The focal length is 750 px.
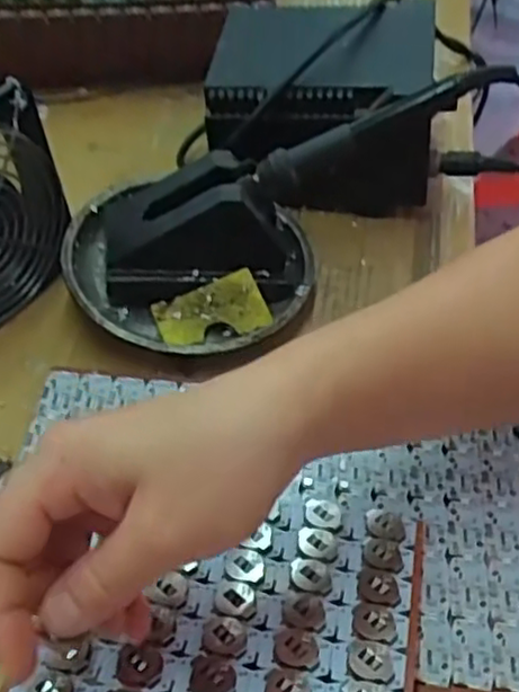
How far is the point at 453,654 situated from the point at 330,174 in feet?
0.923

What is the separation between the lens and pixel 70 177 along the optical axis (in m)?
0.542

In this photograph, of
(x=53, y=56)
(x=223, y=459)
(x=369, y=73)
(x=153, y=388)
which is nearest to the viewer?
(x=223, y=459)

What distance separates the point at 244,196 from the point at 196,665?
9.70 inches

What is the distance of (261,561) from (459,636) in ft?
0.310

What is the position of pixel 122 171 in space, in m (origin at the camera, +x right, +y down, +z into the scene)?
(-0.097, -0.123, 0.554)

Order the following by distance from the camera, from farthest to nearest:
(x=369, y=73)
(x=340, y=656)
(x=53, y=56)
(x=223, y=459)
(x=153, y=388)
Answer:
(x=53, y=56) > (x=369, y=73) > (x=153, y=388) > (x=340, y=656) > (x=223, y=459)

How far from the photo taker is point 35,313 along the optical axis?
1.476 ft

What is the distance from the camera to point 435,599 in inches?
13.06

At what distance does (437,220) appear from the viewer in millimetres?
512

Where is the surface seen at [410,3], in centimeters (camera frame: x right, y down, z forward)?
(10.2, -22.7, 51.3)

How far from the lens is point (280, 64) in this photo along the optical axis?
0.475m

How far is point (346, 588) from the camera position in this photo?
12.63 inches

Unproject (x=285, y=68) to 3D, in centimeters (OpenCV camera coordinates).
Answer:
(1.7, -16.9, 47.2)

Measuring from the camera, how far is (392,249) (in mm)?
491

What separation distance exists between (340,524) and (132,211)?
0.728ft

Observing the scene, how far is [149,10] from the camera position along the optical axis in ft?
1.830

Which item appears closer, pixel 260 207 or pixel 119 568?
pixel 119 568

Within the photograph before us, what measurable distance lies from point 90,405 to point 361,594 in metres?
0.179

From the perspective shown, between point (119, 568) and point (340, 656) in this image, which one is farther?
point (340, 656)

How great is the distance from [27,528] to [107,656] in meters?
0.086

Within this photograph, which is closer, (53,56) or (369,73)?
(369,73)

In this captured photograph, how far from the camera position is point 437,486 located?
0.370 m
